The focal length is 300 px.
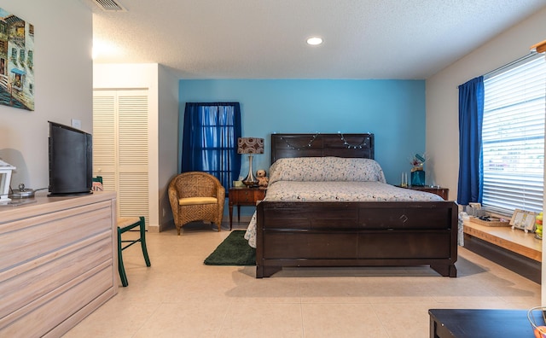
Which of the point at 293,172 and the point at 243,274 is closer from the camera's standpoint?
the point at 243,274

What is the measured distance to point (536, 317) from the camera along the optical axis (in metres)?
1.13

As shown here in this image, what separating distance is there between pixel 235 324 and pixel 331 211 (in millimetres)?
1229

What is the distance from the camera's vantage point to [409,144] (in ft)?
16.4

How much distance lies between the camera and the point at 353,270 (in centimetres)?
283

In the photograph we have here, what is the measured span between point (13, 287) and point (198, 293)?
3.97ft

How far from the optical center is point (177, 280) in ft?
8.50

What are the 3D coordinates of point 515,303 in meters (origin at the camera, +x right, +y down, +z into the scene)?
(1.76, 0.97, 2.15)

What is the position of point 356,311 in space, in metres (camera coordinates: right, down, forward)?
(0.57, 0.98, 2.05)

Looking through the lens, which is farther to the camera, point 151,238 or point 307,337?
point 151,238

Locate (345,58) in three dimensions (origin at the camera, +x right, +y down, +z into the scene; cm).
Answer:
(96, -147, 395)

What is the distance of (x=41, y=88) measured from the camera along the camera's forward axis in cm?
216

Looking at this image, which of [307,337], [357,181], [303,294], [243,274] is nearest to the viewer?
[307,337]

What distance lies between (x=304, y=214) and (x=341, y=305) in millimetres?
798

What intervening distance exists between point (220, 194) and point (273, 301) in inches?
93.4

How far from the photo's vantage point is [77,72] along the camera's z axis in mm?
2551

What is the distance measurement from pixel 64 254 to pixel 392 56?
13.2 feet

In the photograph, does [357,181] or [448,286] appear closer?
[448,286]

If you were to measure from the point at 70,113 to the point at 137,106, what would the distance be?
6.29 feet

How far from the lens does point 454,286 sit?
8.03 ft

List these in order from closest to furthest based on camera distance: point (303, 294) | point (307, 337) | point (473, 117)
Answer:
point (307, 337)
point (303, 294)
point (473, 117)

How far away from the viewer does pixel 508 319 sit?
3.68 ft

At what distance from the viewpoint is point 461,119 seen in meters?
3.85
